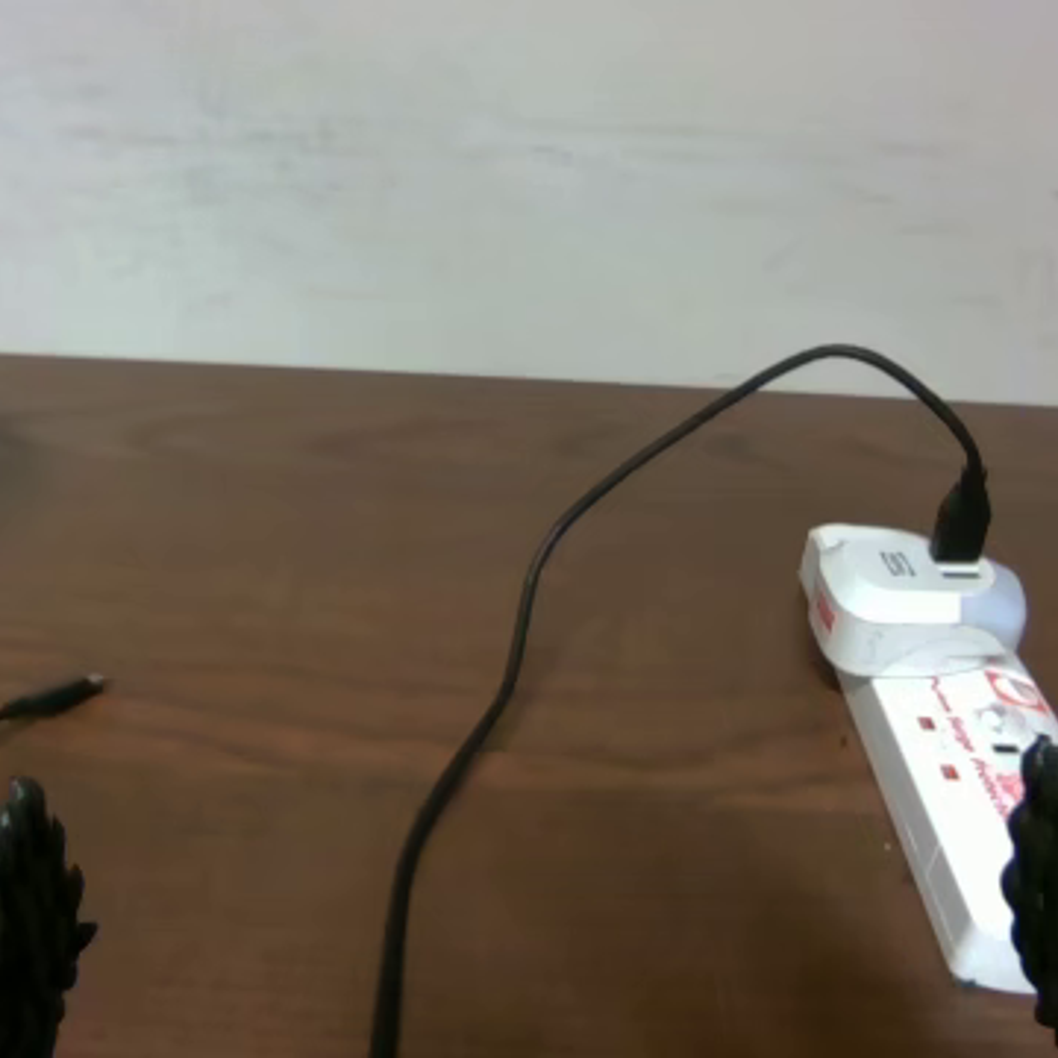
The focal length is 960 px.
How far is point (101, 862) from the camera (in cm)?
29.1
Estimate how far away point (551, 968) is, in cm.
26.4
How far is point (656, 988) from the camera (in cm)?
26.0
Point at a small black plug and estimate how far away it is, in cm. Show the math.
Pixel: (959, 530)
Endpoints: (952, 563), (976, 469)
Size in pixels = √((976 - 952)² + (563 - 469)²) = 97 px
True size ≈ 3.4 cm
Distance from the camera = focal length · true size / size in pixels = 960 · 3.4 / 97 = 33.6 cm
